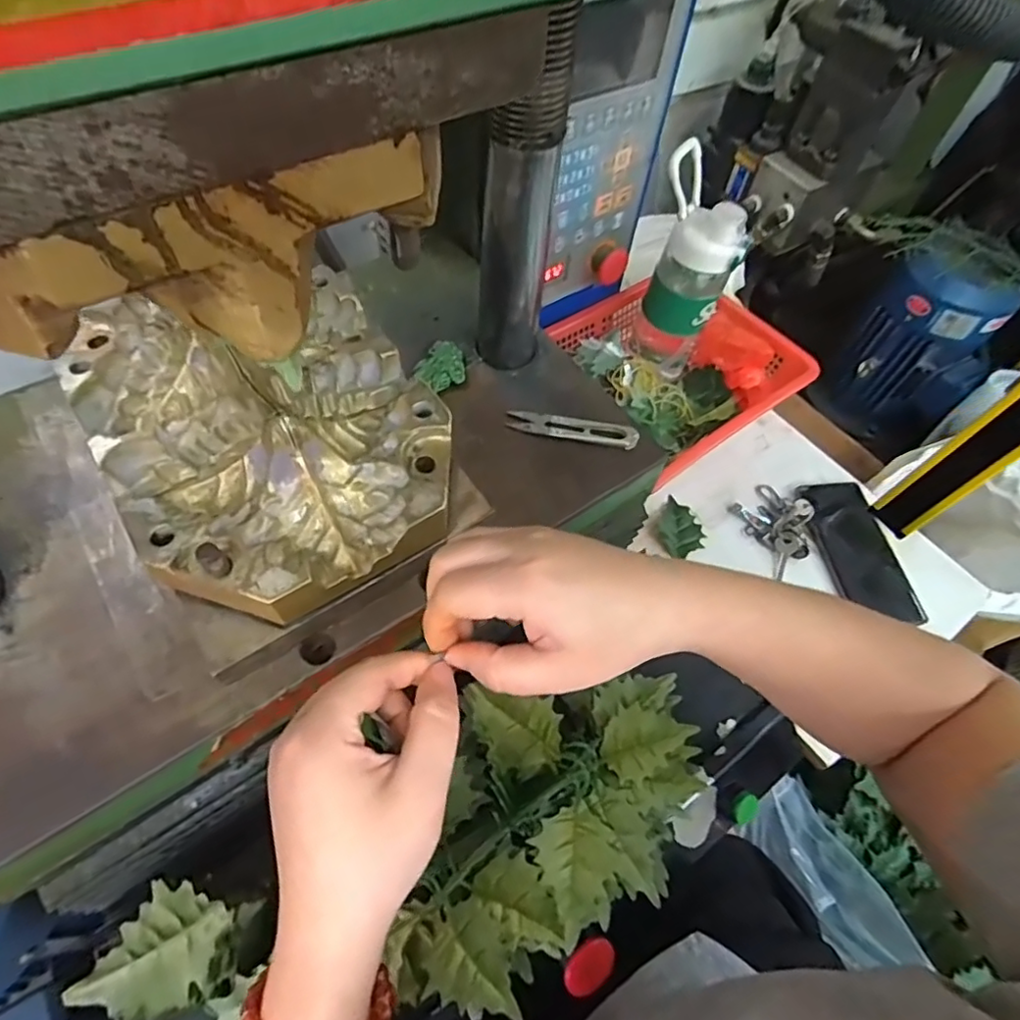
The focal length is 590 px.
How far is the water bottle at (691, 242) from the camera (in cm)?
64.9
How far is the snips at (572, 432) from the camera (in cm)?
46.6
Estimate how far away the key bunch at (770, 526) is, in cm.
61.6
